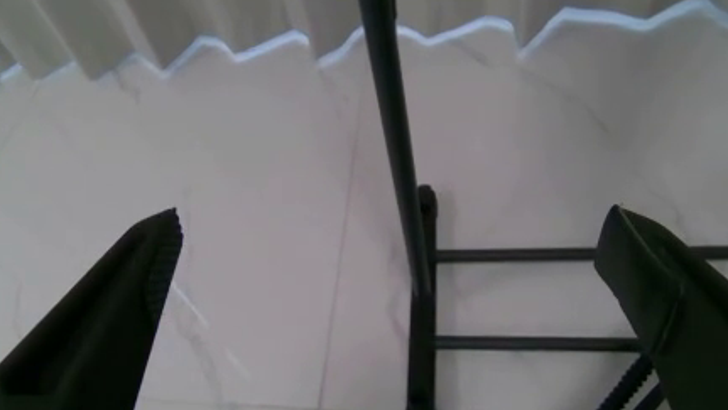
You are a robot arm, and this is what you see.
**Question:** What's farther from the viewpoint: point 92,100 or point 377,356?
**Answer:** point 92,100

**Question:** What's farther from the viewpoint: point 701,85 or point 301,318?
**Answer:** point 701,85

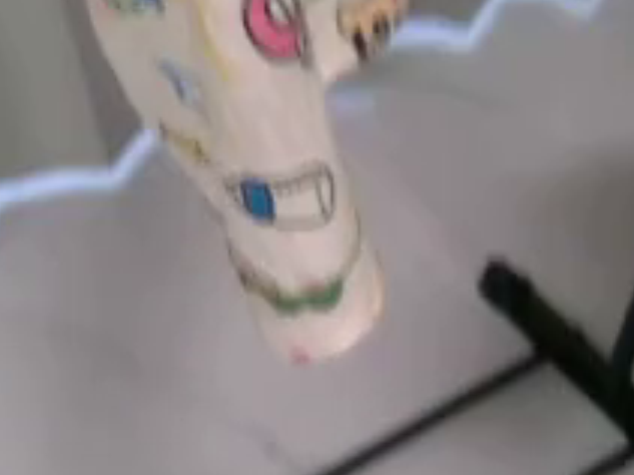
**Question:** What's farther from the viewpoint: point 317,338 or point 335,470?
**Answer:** point 335,470

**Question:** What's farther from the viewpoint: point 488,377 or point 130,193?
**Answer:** point 130,193

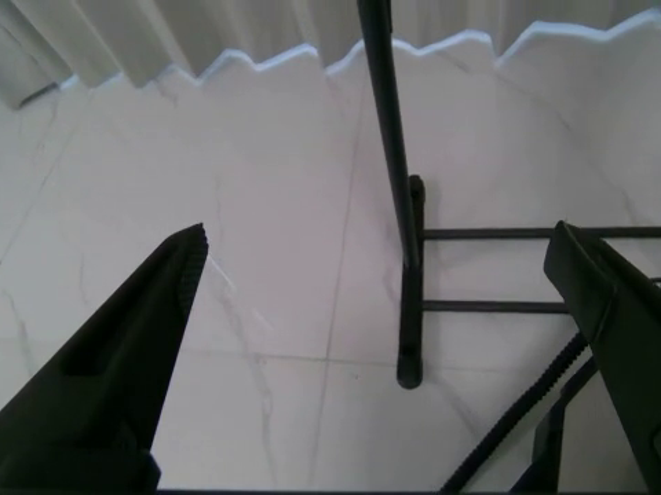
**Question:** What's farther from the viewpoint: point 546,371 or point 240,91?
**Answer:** point 240,91

